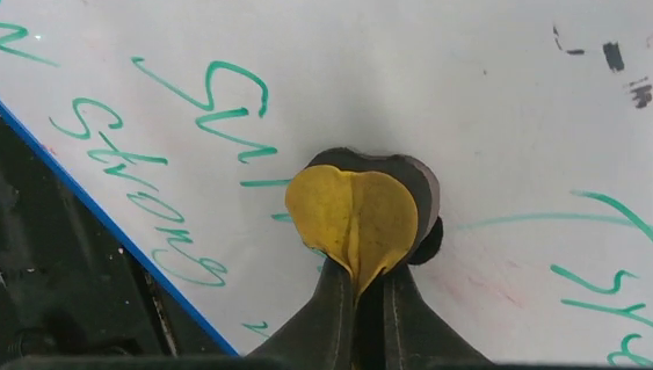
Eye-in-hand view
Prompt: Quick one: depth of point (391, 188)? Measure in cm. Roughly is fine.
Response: 12 centimetres

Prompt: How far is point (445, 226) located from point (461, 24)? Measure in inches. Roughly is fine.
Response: 2 inches

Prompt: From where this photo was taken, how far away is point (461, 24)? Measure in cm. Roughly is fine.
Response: 11 centimetres

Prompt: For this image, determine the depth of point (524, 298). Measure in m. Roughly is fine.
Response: 0.14 metres

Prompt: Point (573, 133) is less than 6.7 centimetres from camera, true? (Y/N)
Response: N

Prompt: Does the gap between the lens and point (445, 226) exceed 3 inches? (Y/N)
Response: Y

